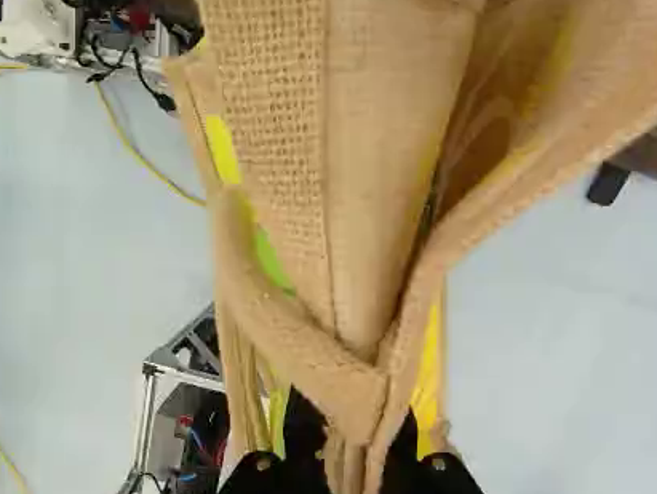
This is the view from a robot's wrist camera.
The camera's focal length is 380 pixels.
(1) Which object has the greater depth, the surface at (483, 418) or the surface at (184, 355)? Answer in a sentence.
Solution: The surface at (483, 418) is further away.
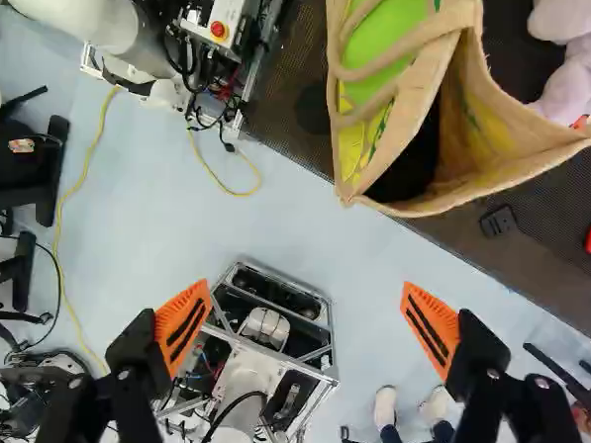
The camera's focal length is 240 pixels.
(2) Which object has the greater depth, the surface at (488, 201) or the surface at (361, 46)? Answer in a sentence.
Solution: The surface at (488, 201) is further away.
